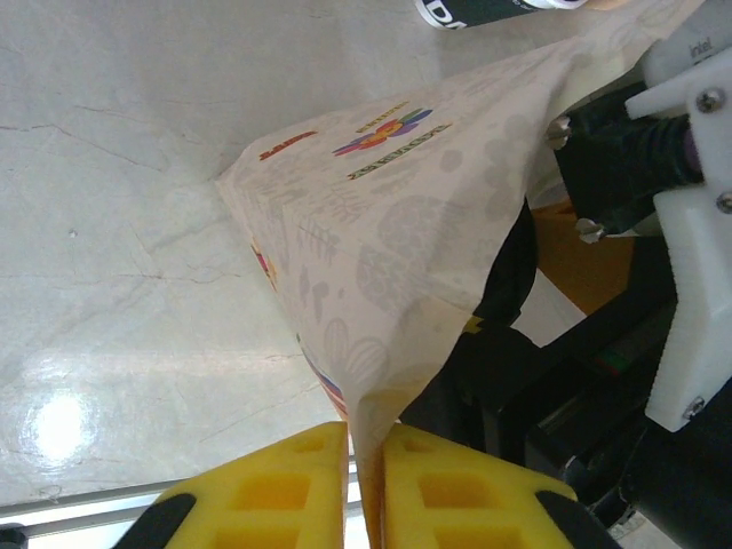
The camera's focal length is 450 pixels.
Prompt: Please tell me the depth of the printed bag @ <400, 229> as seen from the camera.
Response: Roughly 3.4 inches from the viewpoint.

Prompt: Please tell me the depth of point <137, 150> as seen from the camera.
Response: Roughly 10.6 inches from the viewpoint.

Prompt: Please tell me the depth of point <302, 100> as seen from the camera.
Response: Roughly 12.0 inches from the viewpoint.

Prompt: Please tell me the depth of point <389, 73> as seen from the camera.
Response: Roughly 12.9 inches from the viewpoint.

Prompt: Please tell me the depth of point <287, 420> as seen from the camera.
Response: Roughly 13.9 inches from the viewpoint.

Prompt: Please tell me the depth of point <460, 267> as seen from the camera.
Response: Roughly 3.2 inches from the viewpoint.

